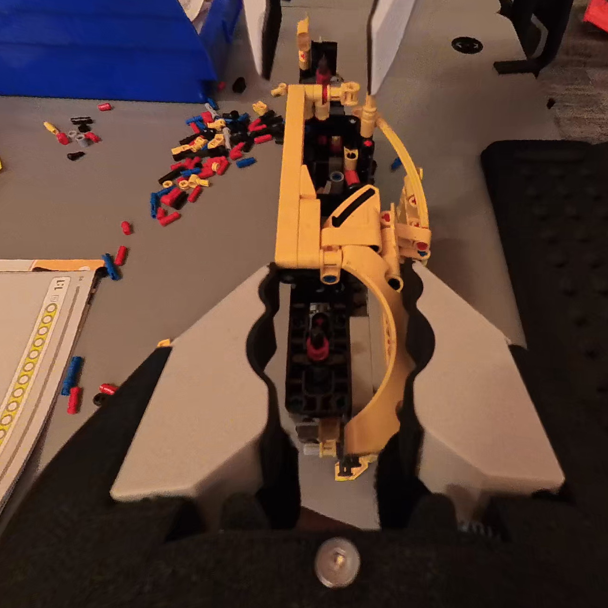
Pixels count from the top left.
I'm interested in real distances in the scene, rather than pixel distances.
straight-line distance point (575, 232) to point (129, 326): 0.317 metres.
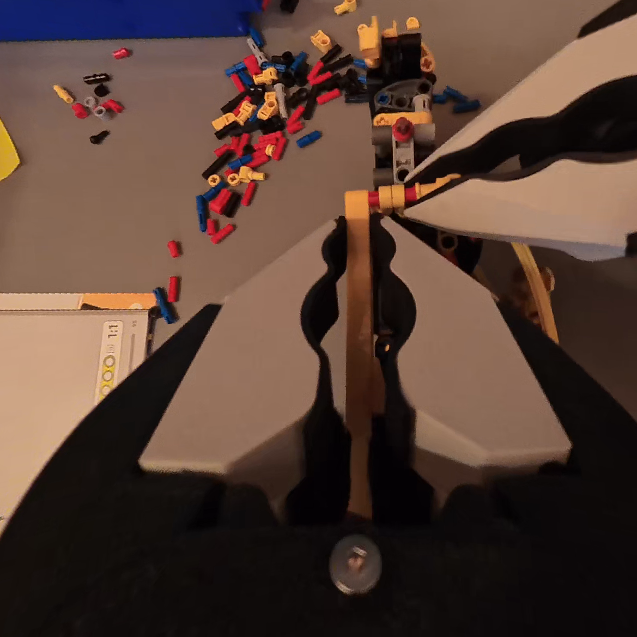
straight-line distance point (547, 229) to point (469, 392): 0.059 metres.
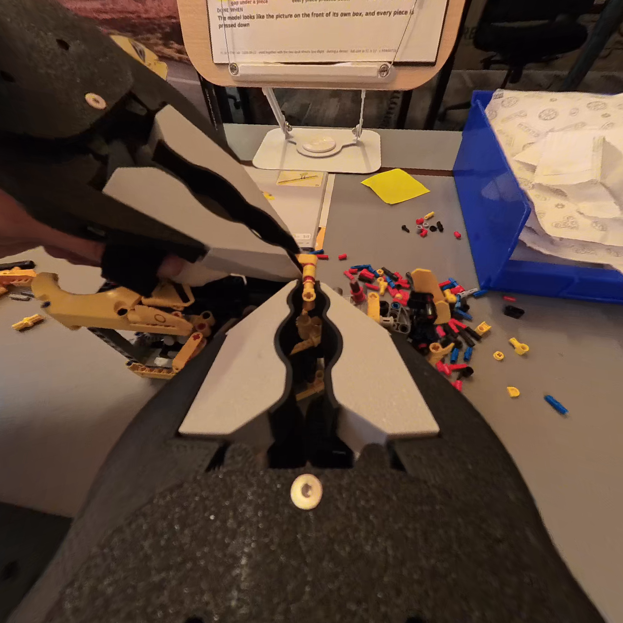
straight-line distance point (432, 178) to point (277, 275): 0.404 metres.
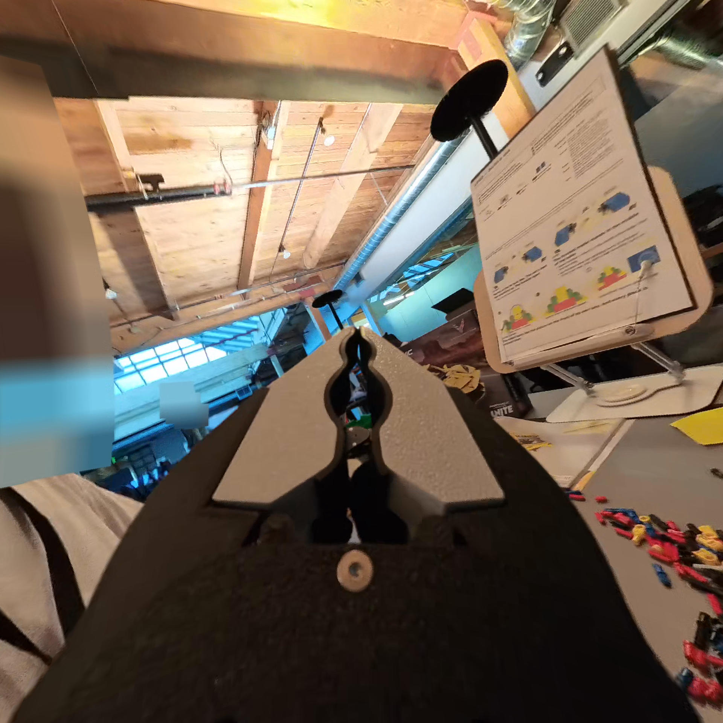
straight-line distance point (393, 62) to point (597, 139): 2.575 metres.
